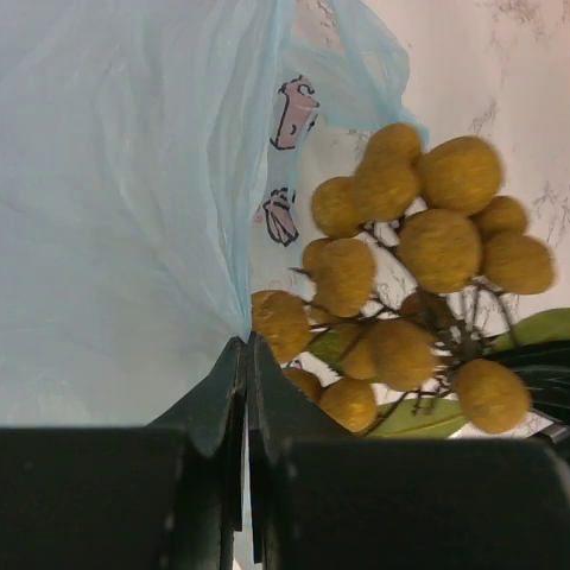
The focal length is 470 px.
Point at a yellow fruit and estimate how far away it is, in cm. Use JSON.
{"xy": [494, 397], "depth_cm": 15.5}
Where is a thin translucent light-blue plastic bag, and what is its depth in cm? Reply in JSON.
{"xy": [67, 151], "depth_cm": 30.0}
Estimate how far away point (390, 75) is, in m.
0.34
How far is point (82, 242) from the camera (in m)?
0.31
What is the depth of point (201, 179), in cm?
30.6
